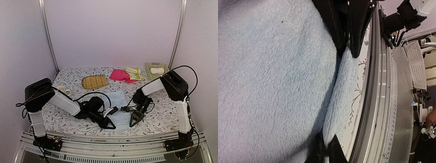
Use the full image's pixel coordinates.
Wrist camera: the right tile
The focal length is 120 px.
The light blue towel at (x=269, y=85): how do the jaws need to move on all three axes to get there?
Answer: Left 1.5 inches, up 2.1 inches, back 0.0 inches.
